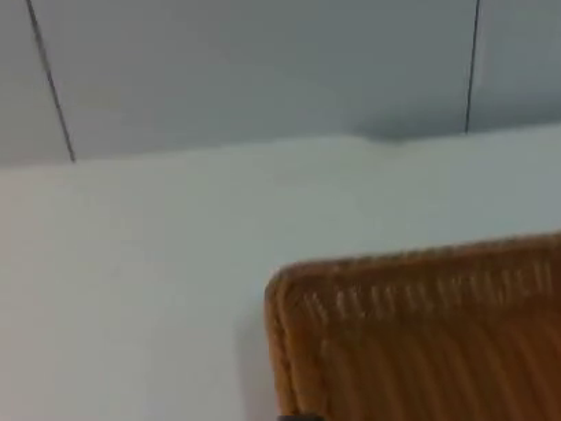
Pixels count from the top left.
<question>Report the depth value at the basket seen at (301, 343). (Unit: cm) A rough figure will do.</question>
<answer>Approximately 58 cm.</answer>
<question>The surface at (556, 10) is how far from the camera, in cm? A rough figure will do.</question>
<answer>About 81 cm.</answer>
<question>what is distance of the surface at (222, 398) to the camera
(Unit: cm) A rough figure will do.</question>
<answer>59 cm or so.</answer>
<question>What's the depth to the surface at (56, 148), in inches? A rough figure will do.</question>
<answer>Maybe 34 in.</answer>
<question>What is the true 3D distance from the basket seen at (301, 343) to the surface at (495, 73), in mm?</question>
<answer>Somewhere around 413 mm.</answer>
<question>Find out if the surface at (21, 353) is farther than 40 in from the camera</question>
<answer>no</answer>
